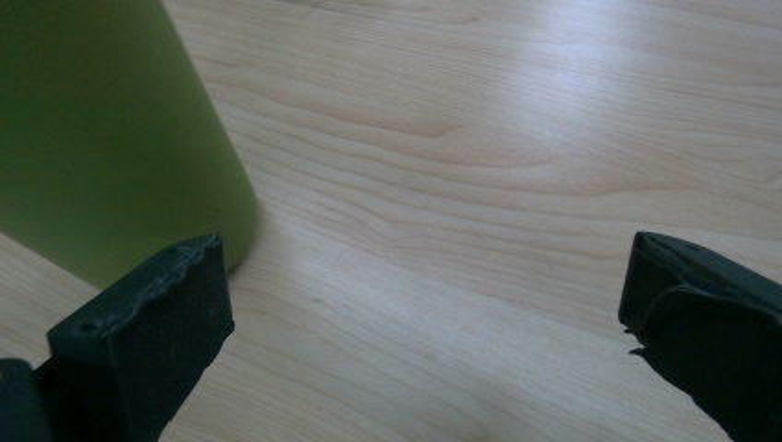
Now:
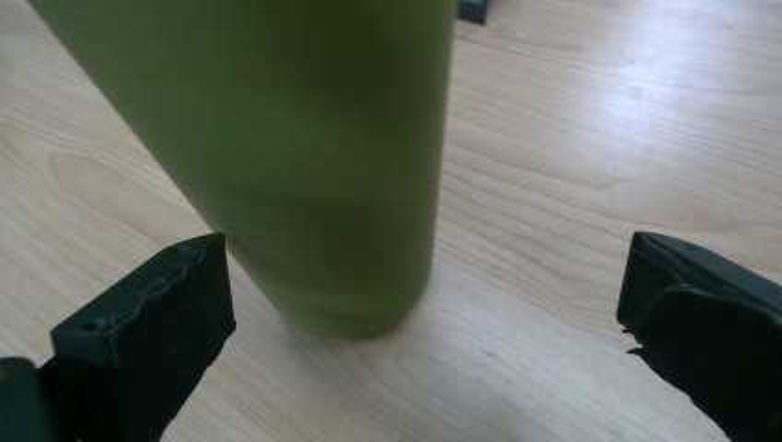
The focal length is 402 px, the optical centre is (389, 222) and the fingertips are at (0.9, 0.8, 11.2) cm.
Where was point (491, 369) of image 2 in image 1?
[320, 316]
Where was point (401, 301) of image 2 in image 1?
[231, 260]
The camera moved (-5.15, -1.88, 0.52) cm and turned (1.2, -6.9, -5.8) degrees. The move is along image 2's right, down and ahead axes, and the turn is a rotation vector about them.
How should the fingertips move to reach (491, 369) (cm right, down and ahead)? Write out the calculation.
Same point in image 1: (320, 316)
Lens distortion: small
Without the rotation = (320, 316) rotated by (-1.2, 6.9, 5.8) degrees = (359, 319)
Shift in x = 359 - 491 = -132 px
Pixels from centre = 359 - 389 = -30 px
Depth = (focal length * move right - pixels from centre * move ahead) / shift = (402 * (-5.15) - (-30) * 0.52) / (-132) = (-2070.3 - (-15.6)) / (-132) = -2054.7 / (-132) = 15.6 cm
Right of the camera = (x - centre x) * depth / focal length = (491 - 389) * 15.6 / 402 = 4.0 cm
Down from the camera = (y - centre y) * depth / focal length = (369 - 222) * 15.6 / 402 = 5.7 cm
From the fingertips = (right, down, depth) - fingertips = (4.0, 5.7, 15.6) - (0.9, 0.8, 11.2) = (3.1, 4.9, 4.4) cm
Between the fingers? no
